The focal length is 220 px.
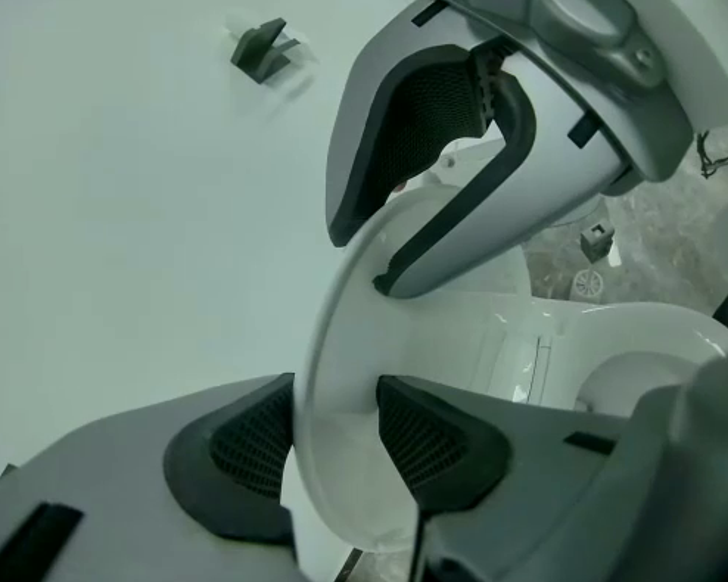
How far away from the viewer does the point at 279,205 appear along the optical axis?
44.7 cm

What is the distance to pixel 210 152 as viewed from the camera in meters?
0.327

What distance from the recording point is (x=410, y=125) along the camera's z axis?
8.0 cm

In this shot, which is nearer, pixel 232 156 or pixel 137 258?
pixel 137 258

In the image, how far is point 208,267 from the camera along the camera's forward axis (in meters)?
0.348

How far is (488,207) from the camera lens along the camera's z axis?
0.206ft

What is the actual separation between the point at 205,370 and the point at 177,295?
0.147 metres

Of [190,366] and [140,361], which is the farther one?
[190,366]

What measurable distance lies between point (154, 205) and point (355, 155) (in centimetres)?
41.1

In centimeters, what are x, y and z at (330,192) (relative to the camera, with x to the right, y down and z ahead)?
(-1.4, -4.3, 9.0)

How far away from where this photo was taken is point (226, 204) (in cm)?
36.4

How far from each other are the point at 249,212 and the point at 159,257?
0.193 metres

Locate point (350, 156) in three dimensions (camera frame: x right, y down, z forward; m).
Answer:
(-0.005, -0.054, 0.080)

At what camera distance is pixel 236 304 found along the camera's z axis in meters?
0.388

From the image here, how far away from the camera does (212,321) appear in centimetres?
35.6

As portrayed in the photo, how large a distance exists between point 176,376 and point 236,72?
2.222ft

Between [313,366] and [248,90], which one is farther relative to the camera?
[248,90]

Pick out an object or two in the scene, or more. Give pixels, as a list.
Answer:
- lid (348, 348)
